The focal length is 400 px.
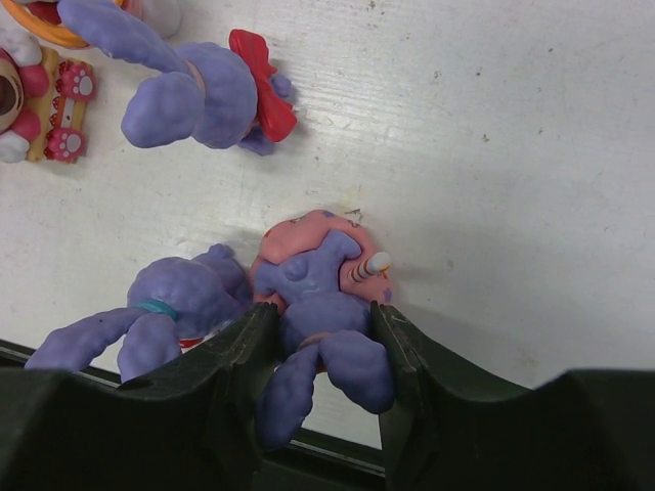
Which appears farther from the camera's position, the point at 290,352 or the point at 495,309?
the point at 495,309

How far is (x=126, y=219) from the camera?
190 mm

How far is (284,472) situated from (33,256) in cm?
16.5

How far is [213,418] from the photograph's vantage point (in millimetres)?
63

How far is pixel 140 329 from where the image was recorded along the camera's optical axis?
4.34 inches

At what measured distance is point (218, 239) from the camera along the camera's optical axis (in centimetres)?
18.4

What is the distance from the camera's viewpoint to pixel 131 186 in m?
0.187

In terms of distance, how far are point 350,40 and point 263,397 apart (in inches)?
5.52

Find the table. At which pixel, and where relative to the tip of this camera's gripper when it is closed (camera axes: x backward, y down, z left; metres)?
(512, 153), offset (-0.012, -0.055, -0.078)

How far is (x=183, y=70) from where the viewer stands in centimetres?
11.2

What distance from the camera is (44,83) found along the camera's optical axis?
0.160 m

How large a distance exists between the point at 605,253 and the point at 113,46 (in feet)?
0.600

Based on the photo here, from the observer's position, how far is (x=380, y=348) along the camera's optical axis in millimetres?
105

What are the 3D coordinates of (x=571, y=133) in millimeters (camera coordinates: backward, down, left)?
(-157, -44, -97)

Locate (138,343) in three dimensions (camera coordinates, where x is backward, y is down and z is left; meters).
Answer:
(-0.108, 0.027, 0.050)

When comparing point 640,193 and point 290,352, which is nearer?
point 290,352

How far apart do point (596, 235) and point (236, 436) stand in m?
0.156

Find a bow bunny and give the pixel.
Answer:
(206, 97)

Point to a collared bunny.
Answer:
(168, 307)

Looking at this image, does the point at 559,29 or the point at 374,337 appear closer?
the point at 374,337
